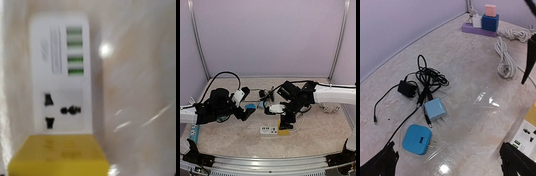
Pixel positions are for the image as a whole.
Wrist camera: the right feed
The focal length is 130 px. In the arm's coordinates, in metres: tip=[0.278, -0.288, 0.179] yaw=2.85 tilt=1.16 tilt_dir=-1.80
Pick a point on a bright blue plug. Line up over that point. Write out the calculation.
Bright blue plug: at (416, 139)
Where the gripper would land: (460, 168)
Gap right in the image ~ -0.091 m
Gap up in the image ~ 0.063 m
Image right, in the arm's axes = (cos(yaw), sin(yaw)) = (cos(2.85), sin(2.85)) = (-0.958, 0.287)
Image up, in the arm's axes = (-sin(yaw), cos(yaw)) = (-0.287, -0.958)
Move = gap right * image right + gap up * image up = -0.091 * (-0.958, 0.287) + 0.063 * (-0.287, -0.958) = (0.069, -0.086) m
New position = tip + move = (0.278, -0.288) + (0.069, -0.086) = (0.347, -0.374) m
Length of the move = sqrt(0.069**2 + (-0.086)**2) = 0.110 m
Lined up to begin with (within 0.02 m)? 0.110 >= 0.02, so no
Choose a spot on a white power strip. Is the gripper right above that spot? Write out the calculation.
White power strip: at (526, 135)
Where the gripper would land: (460, 168)
Gap right in the image ~ 0.138 m
Gap up in the image ~ 0.039 m
Image right, in the arm's axes = (cos(yaw), sin(yaw)) = (cos(2.85), sin(2.85)) = (-0.958, 0.287)
Image up, in the arm's axes = (-sin(yaw), cos(yaw)) = (-0.287, -0.958)
Move = gap right * image right + gap up * image up = 0.138 * (-0.958, 0.287) + 0.039 * (-0.287, -0.958) = (-0.143, 0.002) m
New position = tip + move = (0.278, -0.288) + (-0.143, 0.002) = (0.135, -0.286) m
Length of the move = sqrt((-0.143)**2 + 0.002**2) = 0.143 m
Lined up (within 0.02 m)? 0.143 >= 0.02, so no
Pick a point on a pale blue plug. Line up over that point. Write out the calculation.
Pale blue plug: at (434, 109)
Where the gripper would land: (460, 168)
Gap right in the image ~ -0.048 m
Gap up in the image ~ 0.130 m
Image right, in the arm's axes = (cos(yaw), sin(yaw)) = (cos(2.85), sin(2.85)) = (-0.958, 0.287)
Image up, in the arm's axes = (-sin(yaw), cos(yaw)) = (-0.287, -0.958)
Move = gap right * image right + gap up * image up = -0.048 * (-0.958, 0.287) + 0.130 * (-0.287, -0.958) = (0.009, -0.138) m
New position = tip + move = (0.278, -0.288) + (0.009, -0.138) = (0.287, -0.426) m
Length of the move = sqrt(0.009**2 + (-0.138)**2) = 0.138 m
Lined up to begin with (within 0.02 m)? 0.138 >= 0.02, so no
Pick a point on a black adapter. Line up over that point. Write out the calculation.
Black adapter: at (406, 89)
Where the gripper would land: (460, 168)
Gap right in the image ~ -0.130 m
Gap up in the image ~ 0.199 m
Image right, in the arm's axes = (cos(yaw), sin(yaw)) = (cos(2.85), sin(2.85)) = (-0.958, 0.287)
Image up, in the arm's axes = (-sin(yaw), cos(yaw)) = (-0.287, -0.958)
Move = gap right * image right + gap up * image up = -0.130 * (-0.958, 0.287) + 0.199 * (-0.287, -0.958) = (0.067, -0.228) m
New position = tip + move = (0.278, -0.288) + (0.067, -0.228) = (0.345, -0.516) m
Length of the move = sqrt(0.067**2 + (-0.228)**2) = 0.238 m
Lined up to begin with (within 0.02 m)? 0.238 >= 0.02, so no
